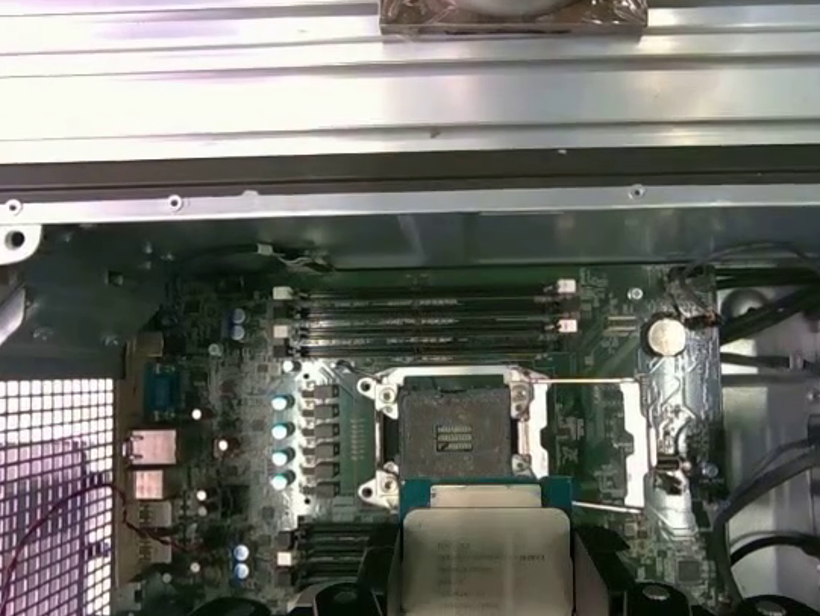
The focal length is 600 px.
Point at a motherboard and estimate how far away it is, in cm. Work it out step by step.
Pixel: (305, 389)
Edge pixels: (125, 436), (722, 439)
Apparent size = √((722 − 125)² + (439 − 436)²) = 597 px
True size ≈ 30.4 cm
Distance = focal length × true size / apparent size = 600 × 30.4 / 597 = 30.6 cm
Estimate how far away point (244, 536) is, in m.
0.318
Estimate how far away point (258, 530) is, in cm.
31.9
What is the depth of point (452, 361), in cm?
32.2
